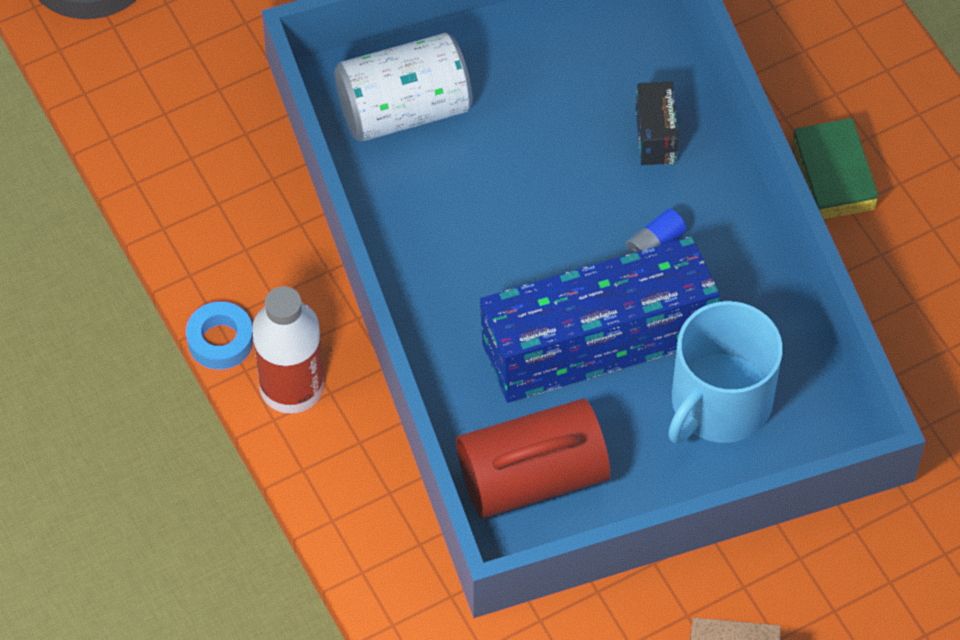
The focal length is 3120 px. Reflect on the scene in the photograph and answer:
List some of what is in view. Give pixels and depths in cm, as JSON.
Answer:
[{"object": "battery", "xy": [657, 232], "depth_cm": 277.3}, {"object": "bottle", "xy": [288, 352], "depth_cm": 262.4}]

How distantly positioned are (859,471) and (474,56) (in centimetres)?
56.3

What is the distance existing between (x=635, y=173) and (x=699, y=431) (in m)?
0.273

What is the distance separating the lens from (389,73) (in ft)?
9.180

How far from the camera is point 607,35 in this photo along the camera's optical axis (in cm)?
290.8

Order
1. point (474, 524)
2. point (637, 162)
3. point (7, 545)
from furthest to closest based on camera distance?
1. point (7, 545)
2. point (637, 162)
3. point (474, 524)

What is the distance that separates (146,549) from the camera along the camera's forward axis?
339.8cm

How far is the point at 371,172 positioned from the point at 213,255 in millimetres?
164

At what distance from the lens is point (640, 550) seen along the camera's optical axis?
8.575 ft

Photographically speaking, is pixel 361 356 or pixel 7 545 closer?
pixel 361 356

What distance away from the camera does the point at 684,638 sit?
261.0cm

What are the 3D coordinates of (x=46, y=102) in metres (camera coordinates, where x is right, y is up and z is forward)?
(-0.399, 0.200, 2.874)

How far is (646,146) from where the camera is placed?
2.809 metres

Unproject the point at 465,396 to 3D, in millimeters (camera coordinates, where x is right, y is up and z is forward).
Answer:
(-13, -67, 2720)

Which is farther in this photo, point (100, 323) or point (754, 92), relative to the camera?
point (100, 323)

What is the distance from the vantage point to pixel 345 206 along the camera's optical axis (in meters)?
2.731

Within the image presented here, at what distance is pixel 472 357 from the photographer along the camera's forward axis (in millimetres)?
2739

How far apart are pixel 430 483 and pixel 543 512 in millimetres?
103
